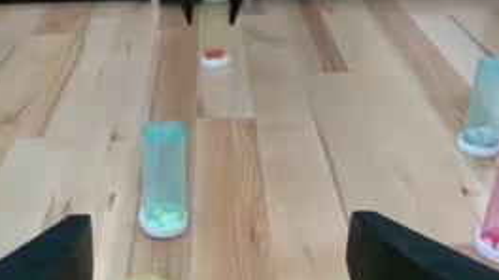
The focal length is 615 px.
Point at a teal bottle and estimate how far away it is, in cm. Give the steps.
Pixel: (165, 178)
Endpoints: (163, 121), (163, 237)
Size in the image = 237 − 121 = 116 px
Physical size ≈ 6.7 cm
Distance = focal length × physical size ÷ size in the image = 615 × 6.7 ÷ 116 = 35.5 cm
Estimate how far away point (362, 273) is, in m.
0.098
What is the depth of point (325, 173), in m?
0.404
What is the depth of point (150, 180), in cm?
34.3
